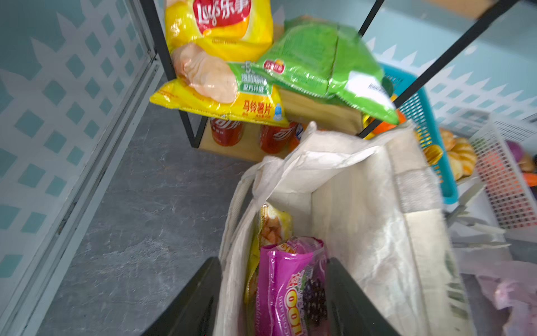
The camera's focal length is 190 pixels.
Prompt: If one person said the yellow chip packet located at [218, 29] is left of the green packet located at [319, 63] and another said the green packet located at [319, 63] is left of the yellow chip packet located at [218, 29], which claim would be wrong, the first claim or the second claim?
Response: the second claim

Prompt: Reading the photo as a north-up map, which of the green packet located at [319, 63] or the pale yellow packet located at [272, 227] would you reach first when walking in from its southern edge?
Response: the pale yellow packet

